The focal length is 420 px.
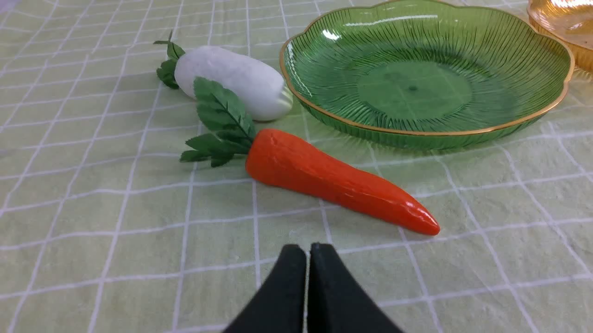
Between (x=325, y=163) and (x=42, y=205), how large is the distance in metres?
0.22

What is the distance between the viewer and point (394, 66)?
438 millimetres

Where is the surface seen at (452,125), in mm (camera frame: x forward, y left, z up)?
(358, -132, 40)

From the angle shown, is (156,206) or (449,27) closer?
(156,206)

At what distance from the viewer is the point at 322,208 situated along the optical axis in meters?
0.30

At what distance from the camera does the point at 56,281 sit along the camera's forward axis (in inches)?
10.42

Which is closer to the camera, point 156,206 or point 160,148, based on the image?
point 156,206

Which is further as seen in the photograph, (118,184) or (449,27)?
(449,27)

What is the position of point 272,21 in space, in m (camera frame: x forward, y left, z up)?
(0.552, 0.034, 0.198)

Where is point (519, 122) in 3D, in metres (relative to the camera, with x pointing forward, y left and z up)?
(0.295, -0.155, 0.035)

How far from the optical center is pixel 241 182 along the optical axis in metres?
0.32

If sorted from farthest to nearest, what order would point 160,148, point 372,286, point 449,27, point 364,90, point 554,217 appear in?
point 449,27 > point 364,90 > point 160,148 > point 554,217 > point 372,286

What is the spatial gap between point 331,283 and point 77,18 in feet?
2.15

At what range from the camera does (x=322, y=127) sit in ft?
1.21

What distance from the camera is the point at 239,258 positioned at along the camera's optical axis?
27.0 cm

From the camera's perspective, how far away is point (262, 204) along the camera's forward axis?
0.996ft

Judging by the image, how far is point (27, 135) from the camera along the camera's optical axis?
1.278ft

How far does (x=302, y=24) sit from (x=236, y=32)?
0.09 metres

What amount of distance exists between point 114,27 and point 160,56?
0.13 m

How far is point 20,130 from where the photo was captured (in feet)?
1.30

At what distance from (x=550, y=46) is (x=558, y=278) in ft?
0.76

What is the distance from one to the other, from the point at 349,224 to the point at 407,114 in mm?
142

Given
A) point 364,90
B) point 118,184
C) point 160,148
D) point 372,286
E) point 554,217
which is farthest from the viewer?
point 364,90
